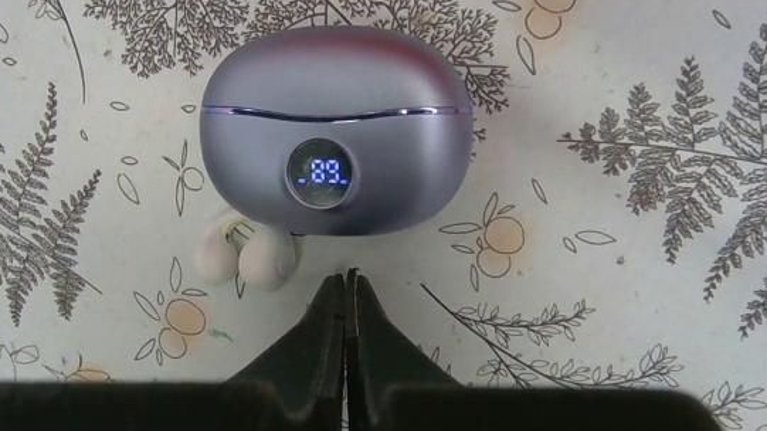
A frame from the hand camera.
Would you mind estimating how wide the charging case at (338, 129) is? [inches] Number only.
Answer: 2.4
